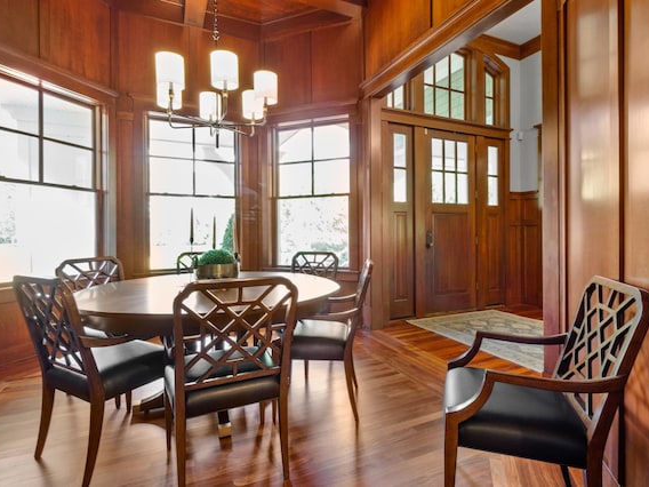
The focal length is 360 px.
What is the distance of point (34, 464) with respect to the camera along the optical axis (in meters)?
1.65

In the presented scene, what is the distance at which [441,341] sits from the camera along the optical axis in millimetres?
3524

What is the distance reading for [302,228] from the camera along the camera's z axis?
4.25m

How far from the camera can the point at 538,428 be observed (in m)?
1.17

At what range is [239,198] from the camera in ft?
13.8

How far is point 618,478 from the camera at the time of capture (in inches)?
55.2

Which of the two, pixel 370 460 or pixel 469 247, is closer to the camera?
pixel 370 460

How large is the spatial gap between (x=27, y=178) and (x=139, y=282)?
1.71 metres

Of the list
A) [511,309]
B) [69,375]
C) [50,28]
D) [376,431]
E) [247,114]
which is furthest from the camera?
[511,309]

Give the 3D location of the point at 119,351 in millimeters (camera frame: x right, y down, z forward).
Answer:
(-1027, 541, 1804)

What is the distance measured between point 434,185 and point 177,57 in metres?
3.32

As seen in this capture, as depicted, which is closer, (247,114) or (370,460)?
(370,460)

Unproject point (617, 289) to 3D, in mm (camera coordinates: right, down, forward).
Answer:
(1029, 163, 1299)

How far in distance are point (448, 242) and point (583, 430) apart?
358 centimetres

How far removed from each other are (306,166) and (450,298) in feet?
8.02

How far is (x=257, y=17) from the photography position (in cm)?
415

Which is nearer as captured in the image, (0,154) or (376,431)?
(376,431)

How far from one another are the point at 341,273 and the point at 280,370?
2518 millimetres

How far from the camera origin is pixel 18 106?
303 cm

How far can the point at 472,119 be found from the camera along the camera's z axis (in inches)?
188

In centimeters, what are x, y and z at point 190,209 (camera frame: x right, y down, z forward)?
(-150, -38, 405)

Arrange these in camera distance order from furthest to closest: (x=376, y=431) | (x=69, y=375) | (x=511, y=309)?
(x=511, y=309)
(x=376, y=431)
(x=69, y=375)

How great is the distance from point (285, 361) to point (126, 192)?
9.89 feet
